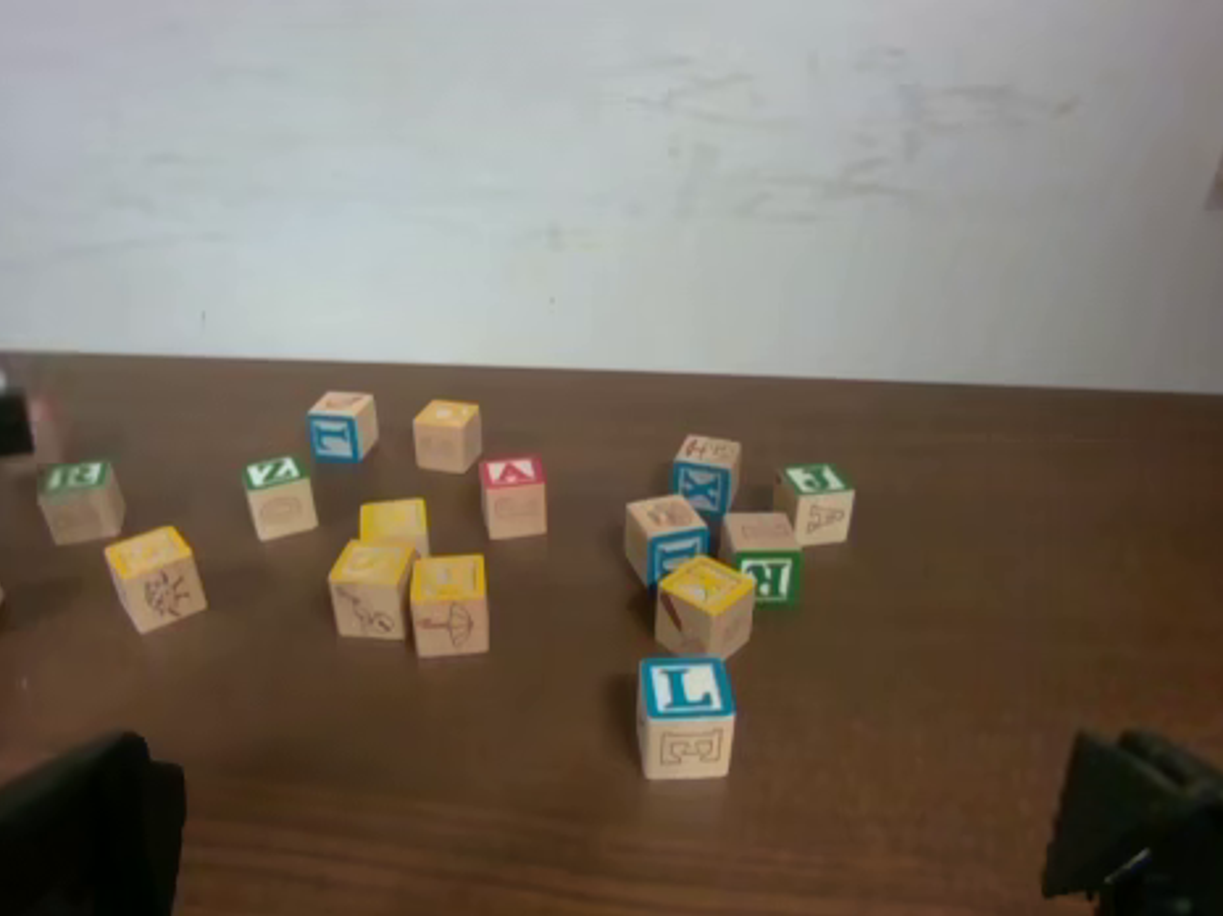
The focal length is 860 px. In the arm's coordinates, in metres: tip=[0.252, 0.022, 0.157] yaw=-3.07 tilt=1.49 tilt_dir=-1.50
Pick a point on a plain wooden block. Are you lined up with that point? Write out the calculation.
Plain wooden block: at (369, 569)
Where the gripper would land if lowered vertically: below the image
Offset right in the image ~ -0.093 m
Offset up in the image ~ 0.233 m
Image right, in the arm's axes = (cos(yaw), sin(yaw)) = (cos(-3.07), sin(-3.07)) = (-0.997, -0.072)
Image up, in the arm's axes = (-sin(yaw), cos(yaw)) = (0.072, -0.997)
Move = offset right * image right + offset up * image up = -0.093 * (-0.997, -0.072) + 0.233 * (0.072, -0.997) = (0.109, -0.226) m
New position = tip + move = (0.252, 0.022) + (0.109, -0.226) = (0.361, -0.204) m
Distance to move = sqrt(0.109**2 + (-0.226)**2) = 0.251 m
Lined up (within 0.02 m)? 0.251 >= 0.02, so no
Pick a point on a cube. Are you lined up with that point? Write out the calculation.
Cube: at (445, 590)
Where the gripper would land if lowered vertically: below the image
Offset right in the image ~ -0.057 m
Offset up in the image ~ 0.220 m
Image right, in the arm's axes = (cos(yaw), sin(yaw)) = (cos(-3.07), sin(-3.07)) = (-0.997, -0.072)
Image up, in the arm's axes = (-sin(yaw), cos(yaw)) = (0.072, -0.997)
Move = offset right * image right + offset up * image up = -0.057 * (-0.997, -0.072) + 0.220 * (0.072, -0.997) = (0.073, -0.215) m
New position = tip + move = (0.252, 0.022) + (0.073, -0.215) = (0.325, -0.193) m
Distance to move = sqrt(0.073**2 + (-0.215)**2) = 0.227 m
Lined up (within 0.02 m)? 0.227 >= 0.02, so no
